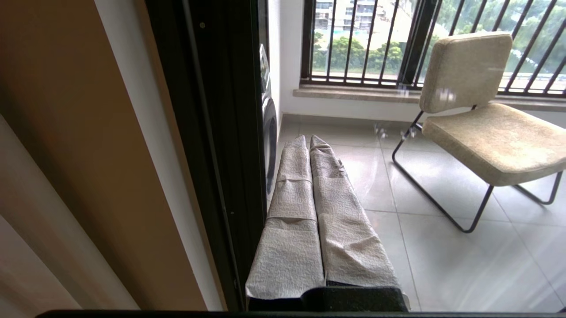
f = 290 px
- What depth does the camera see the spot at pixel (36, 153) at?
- 37.9 centimetres
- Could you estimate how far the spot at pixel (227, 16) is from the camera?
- 37.8 centimetres
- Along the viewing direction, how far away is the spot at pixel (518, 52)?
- 180.7 centimetres
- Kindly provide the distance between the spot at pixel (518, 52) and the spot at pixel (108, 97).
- 234.9 centimetres
